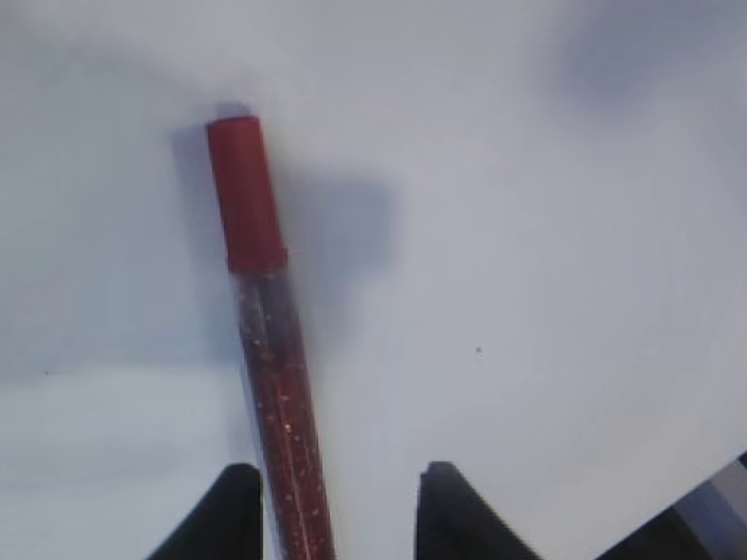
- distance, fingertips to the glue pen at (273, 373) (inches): 2
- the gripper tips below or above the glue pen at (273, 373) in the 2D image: below
